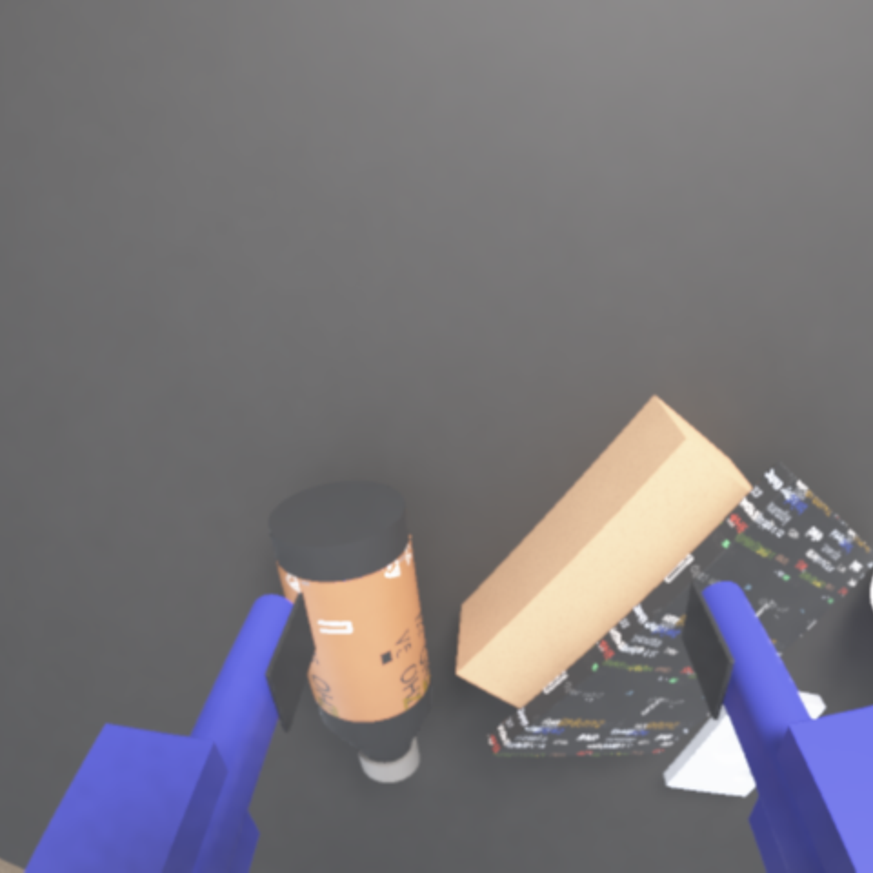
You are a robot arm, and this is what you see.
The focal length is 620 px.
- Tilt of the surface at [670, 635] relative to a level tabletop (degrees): 25
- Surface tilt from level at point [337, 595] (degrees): 6
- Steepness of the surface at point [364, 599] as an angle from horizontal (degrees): 27
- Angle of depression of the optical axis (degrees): 68
